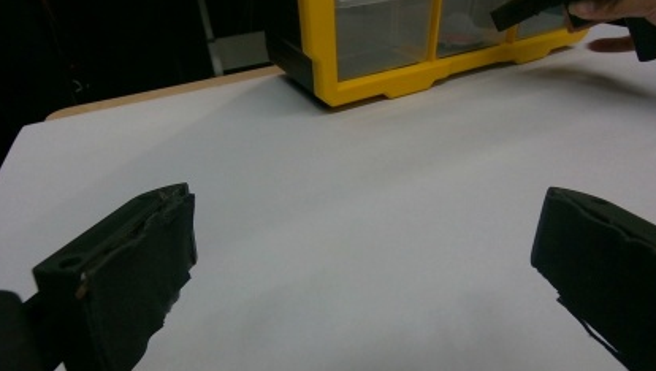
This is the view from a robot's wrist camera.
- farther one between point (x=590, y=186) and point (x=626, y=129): point (x=626, y=129)
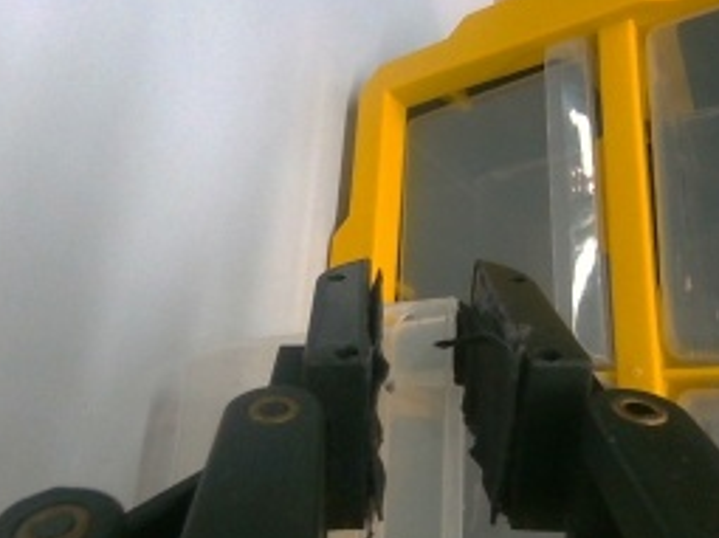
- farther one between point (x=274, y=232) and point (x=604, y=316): point (x=274, y=232)
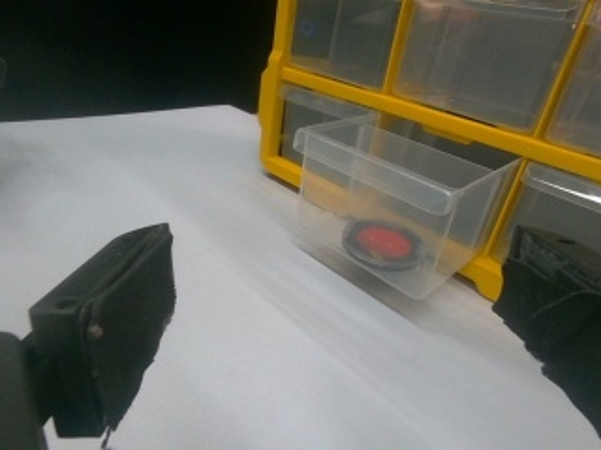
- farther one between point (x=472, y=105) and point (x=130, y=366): point (x=472, y=105)
